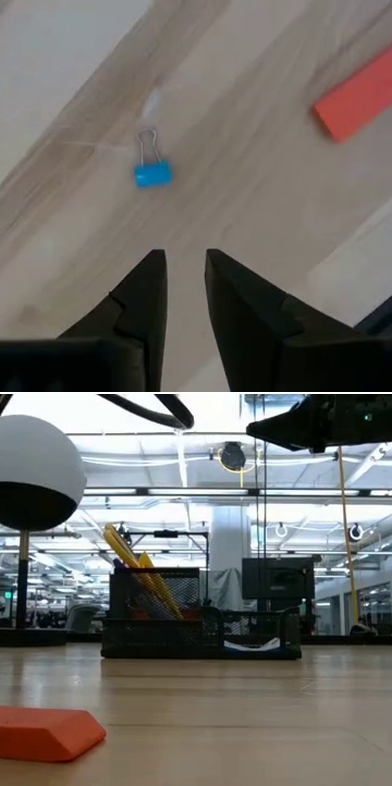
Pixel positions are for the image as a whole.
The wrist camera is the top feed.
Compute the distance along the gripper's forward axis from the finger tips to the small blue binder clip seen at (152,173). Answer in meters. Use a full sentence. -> The axial distance from the jaws to the small blue binder clip seen at (152,173) is 0.051 meters.
